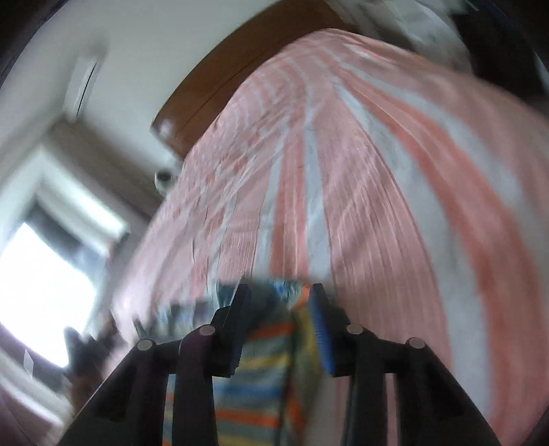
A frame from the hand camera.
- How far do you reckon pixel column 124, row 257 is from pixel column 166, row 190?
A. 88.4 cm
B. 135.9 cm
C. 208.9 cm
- A
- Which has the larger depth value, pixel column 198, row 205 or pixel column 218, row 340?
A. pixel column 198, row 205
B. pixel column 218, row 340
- A
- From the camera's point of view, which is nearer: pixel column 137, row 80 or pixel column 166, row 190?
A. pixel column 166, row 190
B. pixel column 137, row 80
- B
